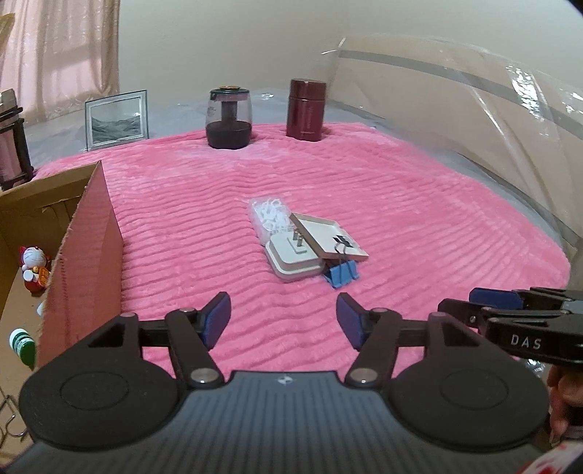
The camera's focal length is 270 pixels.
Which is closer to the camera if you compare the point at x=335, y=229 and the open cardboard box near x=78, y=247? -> The open cardboard box near x=78, y=247.
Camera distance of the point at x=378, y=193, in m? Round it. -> 0.53 m.
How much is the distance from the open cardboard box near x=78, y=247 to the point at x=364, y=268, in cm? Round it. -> 32 cm.
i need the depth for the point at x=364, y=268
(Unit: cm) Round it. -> 34 cm.
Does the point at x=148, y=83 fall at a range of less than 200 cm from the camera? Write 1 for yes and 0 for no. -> 1
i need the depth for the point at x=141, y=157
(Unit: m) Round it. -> 0.57 m.
